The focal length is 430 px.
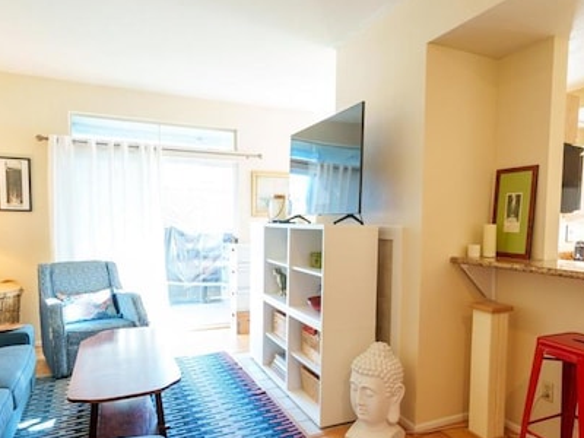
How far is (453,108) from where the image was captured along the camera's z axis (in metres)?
2.45

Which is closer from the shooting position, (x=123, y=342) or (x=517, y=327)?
(x=517, y=327)

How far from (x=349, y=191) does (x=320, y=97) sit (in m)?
2.17

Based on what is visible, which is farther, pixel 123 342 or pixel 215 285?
pixel 215 285

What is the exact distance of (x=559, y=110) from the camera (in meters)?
2.25

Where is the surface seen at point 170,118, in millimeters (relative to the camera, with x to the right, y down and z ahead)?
(-1246, -1023, 4625)

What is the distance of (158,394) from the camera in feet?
7.41

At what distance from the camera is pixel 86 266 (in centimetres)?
386

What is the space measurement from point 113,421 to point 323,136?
225 centimetres

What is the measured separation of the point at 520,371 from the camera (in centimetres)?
235

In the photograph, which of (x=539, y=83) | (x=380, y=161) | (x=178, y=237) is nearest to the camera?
(x=539, y=83)

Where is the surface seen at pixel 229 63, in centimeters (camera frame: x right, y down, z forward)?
(-50, -128, 368)

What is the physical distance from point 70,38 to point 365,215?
249 centimetres

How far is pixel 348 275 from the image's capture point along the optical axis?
2531 mm

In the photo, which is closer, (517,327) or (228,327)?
(517,327)

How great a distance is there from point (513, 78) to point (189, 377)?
3040mm

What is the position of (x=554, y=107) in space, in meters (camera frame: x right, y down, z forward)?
(1.41, -0.60, 2.23)

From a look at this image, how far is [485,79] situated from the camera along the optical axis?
2542 mm

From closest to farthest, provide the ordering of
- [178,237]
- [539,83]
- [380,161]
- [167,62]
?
[539,83] < [380,161] < [167,62] < [178,237]

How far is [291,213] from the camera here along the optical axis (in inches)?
137

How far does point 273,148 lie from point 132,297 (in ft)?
7.63

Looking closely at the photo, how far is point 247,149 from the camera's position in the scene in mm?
4892

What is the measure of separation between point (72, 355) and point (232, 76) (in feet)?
8.73
